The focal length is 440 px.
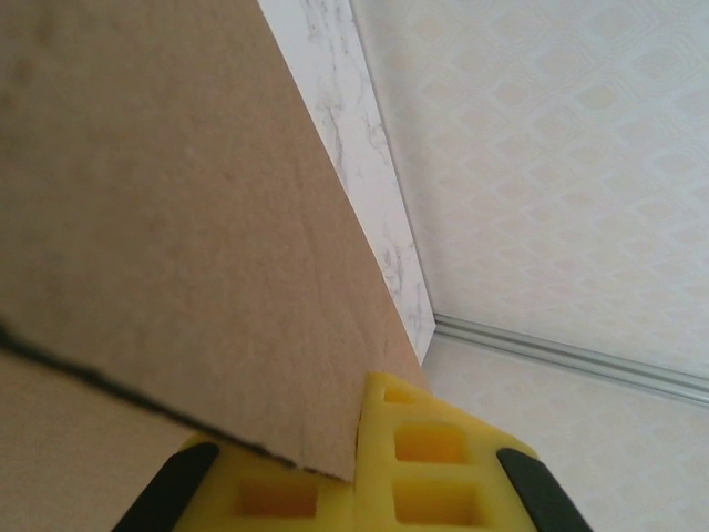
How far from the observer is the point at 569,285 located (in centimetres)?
59.4

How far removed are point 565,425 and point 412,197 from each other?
45.1 centimetres

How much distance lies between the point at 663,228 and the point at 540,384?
38.4cm

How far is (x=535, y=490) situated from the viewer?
5.4 cm

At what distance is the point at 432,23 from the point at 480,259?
351 millimetres

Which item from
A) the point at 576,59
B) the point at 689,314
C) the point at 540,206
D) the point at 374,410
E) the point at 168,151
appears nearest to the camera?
the point at 168,151

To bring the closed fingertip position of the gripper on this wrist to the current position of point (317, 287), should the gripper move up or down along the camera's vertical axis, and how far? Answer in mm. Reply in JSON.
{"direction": "up", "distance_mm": 25}

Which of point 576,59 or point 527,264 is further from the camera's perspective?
point 527,264

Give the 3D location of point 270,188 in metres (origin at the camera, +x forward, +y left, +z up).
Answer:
(0.073, 0.014, 0.013)

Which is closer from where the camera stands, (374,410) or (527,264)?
(374,410)

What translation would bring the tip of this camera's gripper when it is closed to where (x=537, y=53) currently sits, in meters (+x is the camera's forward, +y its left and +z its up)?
(0.256, -0.150, 0.202)

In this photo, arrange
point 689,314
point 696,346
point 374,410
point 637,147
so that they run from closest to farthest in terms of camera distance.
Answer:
point 374,410 < point 637,147 < point 689,314 < point 696,346

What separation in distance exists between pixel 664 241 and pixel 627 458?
0.38m

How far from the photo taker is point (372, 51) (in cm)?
41.6

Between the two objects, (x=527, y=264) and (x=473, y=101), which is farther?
(x=527, y=264)

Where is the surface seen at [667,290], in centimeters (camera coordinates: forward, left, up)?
(52.0, -38.1, -3.2)

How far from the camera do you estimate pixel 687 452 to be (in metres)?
0.63

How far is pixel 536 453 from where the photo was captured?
0.68 meters

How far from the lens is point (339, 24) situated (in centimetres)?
34.5

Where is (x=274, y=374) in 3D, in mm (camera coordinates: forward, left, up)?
(63, 11, -16)

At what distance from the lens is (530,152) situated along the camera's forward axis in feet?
1.43

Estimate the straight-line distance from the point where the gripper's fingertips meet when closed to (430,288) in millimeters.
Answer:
694

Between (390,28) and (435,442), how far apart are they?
40.2 centimetres

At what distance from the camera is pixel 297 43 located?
30.4 centimetres

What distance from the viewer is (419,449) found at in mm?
71

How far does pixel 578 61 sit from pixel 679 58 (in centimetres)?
6.6

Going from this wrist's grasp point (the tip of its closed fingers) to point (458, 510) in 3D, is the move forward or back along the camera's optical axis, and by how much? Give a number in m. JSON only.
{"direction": "back", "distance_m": 0.037}
